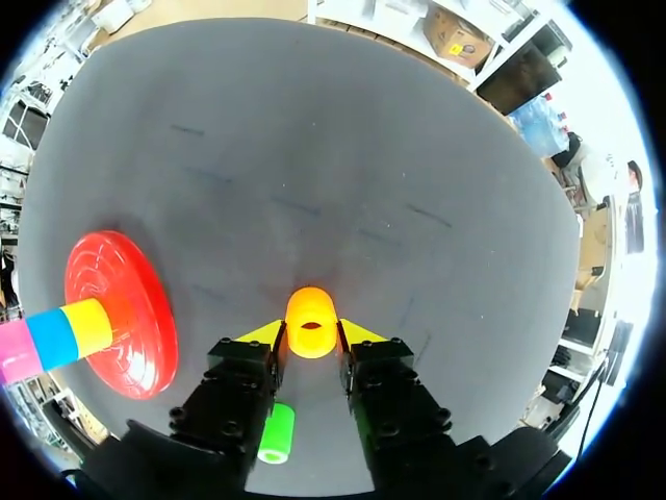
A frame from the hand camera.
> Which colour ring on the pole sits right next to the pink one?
The blue one
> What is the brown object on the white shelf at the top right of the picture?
It is a cardboard box with a yellow label on it.
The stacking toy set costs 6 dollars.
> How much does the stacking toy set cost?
The stacking toy set costs 6 dollars.
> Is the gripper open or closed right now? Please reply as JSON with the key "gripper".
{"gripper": "open"}
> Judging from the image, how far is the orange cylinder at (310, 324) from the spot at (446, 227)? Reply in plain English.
Measured point to point, the orange cylinder at (310, 324) and the spot at (446, 227) are 136 millimeters apart.
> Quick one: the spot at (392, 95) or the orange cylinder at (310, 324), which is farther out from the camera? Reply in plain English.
Measured from the camera, the farther of the orange cylinder at (310, 324) and the spot at (392, 95) is the spot at (392, 95).
